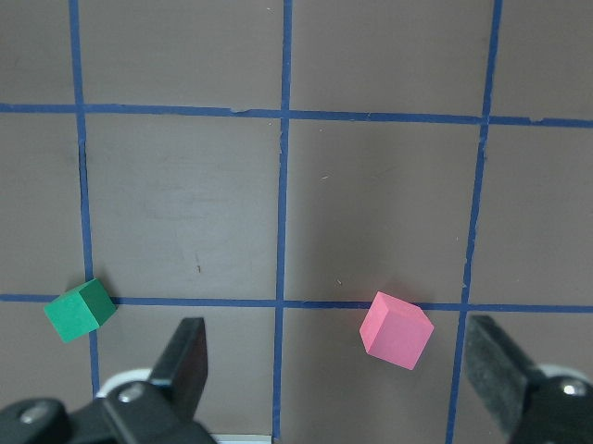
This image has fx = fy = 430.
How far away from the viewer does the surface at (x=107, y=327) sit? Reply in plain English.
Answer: Measured from the camera, the surface at (x=107, y=327) is 0.553m away.
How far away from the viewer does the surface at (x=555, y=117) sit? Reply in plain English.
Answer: Measured from the camera, the surface at (x=555, y=117) is 0.517m away.
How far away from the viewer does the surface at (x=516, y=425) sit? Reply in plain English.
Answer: Measured from the camera, the surface at (x=516, y=425) is 0.084m away.
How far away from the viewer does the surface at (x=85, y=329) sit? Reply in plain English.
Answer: Measured from the camera, the surface at (x=85, y=329) is 0.500m away.
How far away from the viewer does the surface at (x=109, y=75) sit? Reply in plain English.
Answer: Measured from the camera, the surface at (x=109, y=75) is 0.496m away.
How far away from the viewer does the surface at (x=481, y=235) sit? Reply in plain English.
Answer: Measured from the camera, the surface at (x=481, y=235) is 0.542m away.
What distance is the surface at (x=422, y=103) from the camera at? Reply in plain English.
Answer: Looking through the camera, the surface at (x=422, y=103) is about 0.510m away.
